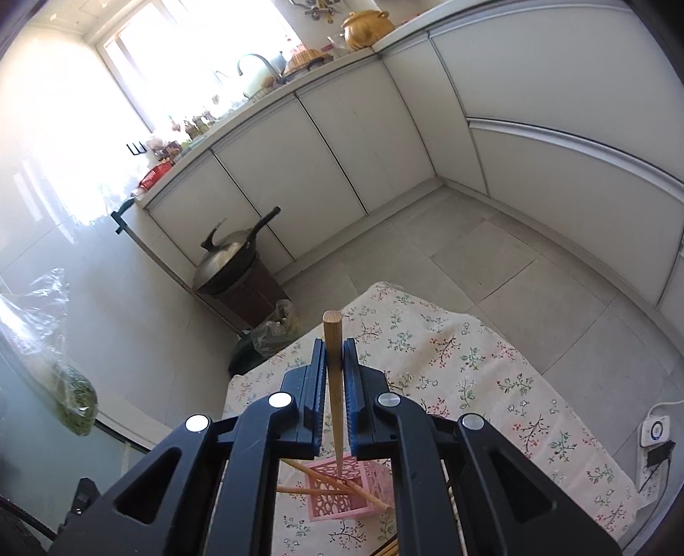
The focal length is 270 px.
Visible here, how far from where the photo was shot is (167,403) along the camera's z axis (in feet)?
1.888

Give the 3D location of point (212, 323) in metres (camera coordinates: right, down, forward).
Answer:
(-0.546, 0.189, 1.027)

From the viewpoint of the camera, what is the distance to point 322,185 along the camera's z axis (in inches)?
43.40

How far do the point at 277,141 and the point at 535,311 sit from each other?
1.072 m

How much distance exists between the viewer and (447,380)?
359 mm

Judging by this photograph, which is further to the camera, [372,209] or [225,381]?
[372,209]

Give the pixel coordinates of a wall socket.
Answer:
[654,434]

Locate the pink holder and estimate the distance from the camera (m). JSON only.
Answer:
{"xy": [356, 511], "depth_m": 0.194}

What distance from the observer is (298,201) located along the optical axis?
3.654 feet

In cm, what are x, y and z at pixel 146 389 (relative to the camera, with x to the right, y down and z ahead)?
(-52.2, 29.6, 53.2)

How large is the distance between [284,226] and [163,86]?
134.5 centimetres

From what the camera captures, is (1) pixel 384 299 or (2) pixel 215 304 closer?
(1) pixel 384 299

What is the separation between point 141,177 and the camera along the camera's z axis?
987 mm

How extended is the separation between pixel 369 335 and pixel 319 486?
29.3cm

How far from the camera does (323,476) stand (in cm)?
24.6

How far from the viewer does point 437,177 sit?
121.0 centimetres

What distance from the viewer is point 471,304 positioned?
0.730 metres

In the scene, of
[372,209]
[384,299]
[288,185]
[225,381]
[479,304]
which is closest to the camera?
[384,299]

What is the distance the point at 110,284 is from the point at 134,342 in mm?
194
